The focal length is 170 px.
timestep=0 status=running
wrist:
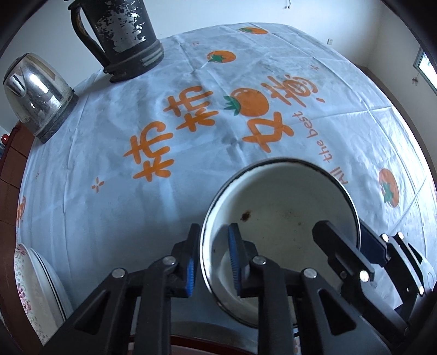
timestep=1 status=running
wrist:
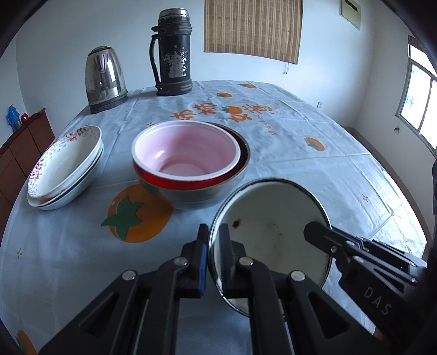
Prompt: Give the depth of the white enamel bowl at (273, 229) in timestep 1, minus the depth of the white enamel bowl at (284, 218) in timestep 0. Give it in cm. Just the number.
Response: 2.5

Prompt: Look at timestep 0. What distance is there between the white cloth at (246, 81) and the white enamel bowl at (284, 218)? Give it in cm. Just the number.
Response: 19.1

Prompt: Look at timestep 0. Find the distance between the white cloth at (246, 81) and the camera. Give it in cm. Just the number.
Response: 20.0

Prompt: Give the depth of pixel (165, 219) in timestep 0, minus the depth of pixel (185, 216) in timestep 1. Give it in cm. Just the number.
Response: -4.2

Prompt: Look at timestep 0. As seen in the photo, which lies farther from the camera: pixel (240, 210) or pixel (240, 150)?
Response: pixel (240, 150)

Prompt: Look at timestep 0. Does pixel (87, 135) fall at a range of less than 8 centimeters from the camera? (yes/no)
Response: no

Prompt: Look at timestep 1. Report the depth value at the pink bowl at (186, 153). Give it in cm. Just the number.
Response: 22.3

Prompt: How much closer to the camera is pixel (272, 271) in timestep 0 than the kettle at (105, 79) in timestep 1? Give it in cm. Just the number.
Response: 32.4

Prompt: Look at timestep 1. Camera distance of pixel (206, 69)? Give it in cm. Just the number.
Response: 147.6

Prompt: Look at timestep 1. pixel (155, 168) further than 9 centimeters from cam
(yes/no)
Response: yes

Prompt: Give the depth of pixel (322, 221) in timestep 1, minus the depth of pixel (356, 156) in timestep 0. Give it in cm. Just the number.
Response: -2.5

